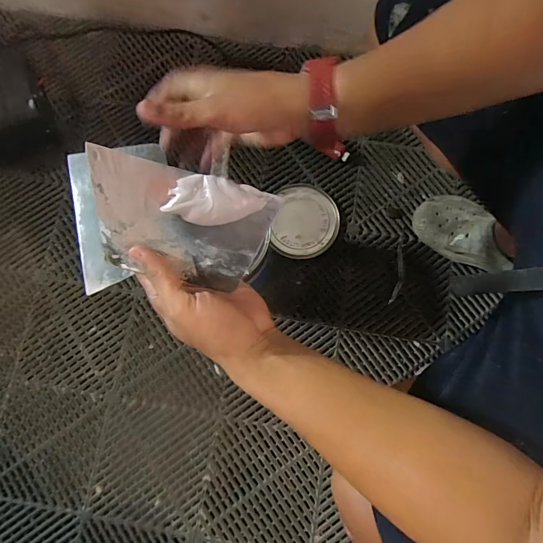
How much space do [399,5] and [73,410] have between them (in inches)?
31.64

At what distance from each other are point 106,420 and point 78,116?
0.633m

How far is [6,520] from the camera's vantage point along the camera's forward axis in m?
0.660

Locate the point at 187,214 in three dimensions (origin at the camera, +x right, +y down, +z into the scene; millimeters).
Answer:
(-64, -44, 289)

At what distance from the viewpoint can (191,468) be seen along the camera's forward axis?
67.3 cm

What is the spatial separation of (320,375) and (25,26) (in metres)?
1.029

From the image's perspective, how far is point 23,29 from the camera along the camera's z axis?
0.850 meters

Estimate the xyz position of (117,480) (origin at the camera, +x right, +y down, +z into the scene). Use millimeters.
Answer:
(-275, 374, 671)

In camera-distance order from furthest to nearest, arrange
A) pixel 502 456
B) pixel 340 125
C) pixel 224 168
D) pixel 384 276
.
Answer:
pixel 384 276, pixel 224 168, pixel 340 125, pixel 502 456

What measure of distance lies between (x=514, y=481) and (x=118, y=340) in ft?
2.157

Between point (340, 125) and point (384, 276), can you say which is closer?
point (340, 125)

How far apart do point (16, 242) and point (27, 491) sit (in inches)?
18.35

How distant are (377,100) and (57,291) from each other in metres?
0.685

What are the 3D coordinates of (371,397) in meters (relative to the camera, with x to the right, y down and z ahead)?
(0.079, 0.099, 0.296)

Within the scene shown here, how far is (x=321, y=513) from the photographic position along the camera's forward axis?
65.6cm

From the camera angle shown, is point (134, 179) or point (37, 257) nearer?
point (134, 179)

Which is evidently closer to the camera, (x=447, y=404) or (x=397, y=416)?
(x=397, y=416)

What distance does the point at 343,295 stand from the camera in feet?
2.439

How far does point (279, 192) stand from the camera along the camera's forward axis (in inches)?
30.04

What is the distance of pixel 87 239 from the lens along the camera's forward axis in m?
0.358

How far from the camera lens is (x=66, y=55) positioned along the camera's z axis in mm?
844

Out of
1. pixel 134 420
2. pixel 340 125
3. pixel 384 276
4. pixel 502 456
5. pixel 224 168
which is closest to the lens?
pixel 502 456

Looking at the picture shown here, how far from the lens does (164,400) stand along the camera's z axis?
687 mm
